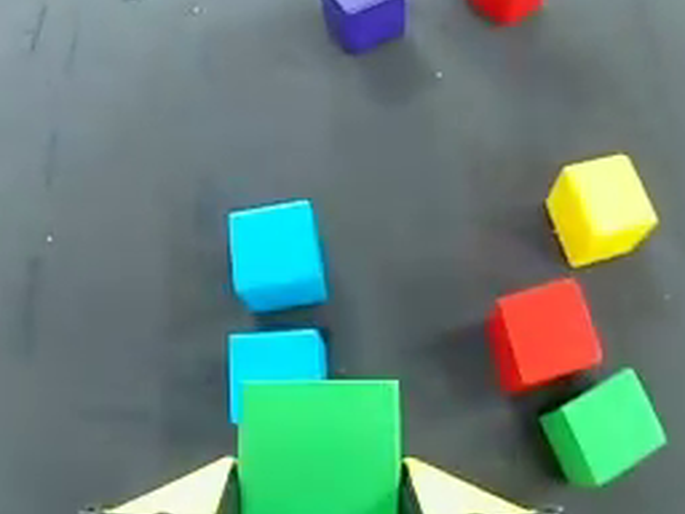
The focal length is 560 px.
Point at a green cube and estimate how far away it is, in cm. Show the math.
Location: (319, 443)
Edge pixels: (239, 460), (400, 460)
Apparent span = 400 - 239 = 161 px
True span ≈ 3.1 cm
Depth = focal length × true span / apparent span = 560 × 3.1 / 161 = 10.8 cm
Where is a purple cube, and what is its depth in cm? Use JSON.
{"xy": [365, 6], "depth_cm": 23.8}
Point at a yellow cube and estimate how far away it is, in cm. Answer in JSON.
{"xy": [598, 202], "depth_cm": 19.1}
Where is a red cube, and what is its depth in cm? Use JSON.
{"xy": [544, 335], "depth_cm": 17.8}
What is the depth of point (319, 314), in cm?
22.1
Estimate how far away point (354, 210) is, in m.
0.235
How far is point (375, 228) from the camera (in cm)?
23.1
